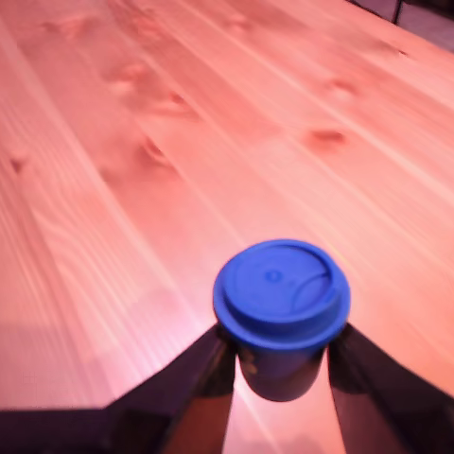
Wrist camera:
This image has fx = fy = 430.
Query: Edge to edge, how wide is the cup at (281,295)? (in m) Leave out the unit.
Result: 0.032
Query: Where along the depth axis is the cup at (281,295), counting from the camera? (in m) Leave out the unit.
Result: 0.100
